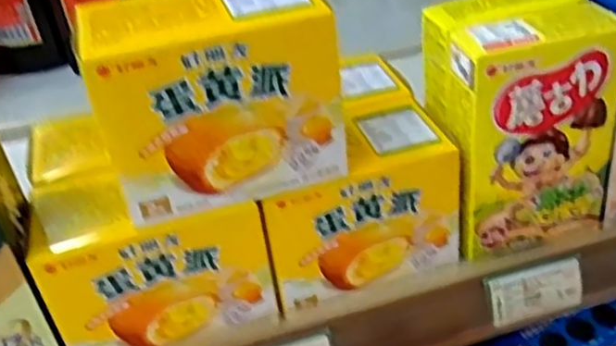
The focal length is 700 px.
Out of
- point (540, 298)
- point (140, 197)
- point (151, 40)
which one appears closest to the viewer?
point (151, 40)

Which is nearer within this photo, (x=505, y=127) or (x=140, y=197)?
(x=140, y=197)

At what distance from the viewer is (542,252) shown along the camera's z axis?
409 mm

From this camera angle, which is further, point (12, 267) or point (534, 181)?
point (534, 181)

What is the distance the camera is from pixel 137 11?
0.32 metres

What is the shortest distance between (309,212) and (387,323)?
8.7 centimetres

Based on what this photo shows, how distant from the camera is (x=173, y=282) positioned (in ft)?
1.16

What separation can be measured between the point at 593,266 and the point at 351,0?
1.778 ft

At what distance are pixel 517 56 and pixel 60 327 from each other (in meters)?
0.26

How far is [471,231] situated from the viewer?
1.300 ft

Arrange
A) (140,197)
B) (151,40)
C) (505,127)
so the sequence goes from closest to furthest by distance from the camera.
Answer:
1. (151,40)
2. (140,197)
3. (505,127)

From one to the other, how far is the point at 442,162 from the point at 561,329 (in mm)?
253

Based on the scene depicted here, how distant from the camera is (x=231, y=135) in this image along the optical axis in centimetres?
32.2

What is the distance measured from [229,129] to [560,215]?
20.6 cm

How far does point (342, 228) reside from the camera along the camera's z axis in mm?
369

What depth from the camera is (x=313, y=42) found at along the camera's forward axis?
311 millimetres

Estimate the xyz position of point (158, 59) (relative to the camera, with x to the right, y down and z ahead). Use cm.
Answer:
(-6.0, -4.6, 29.5)

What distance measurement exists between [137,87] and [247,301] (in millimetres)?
133

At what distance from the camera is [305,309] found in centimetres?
38.9

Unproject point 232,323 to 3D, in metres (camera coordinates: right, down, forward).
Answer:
(-0.040, 0.081, 0.377)

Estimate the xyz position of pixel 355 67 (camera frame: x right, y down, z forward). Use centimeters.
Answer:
(3.0, -6.7, 44.7)

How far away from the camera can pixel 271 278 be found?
0.37 m

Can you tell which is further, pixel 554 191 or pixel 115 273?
pixel 554 191
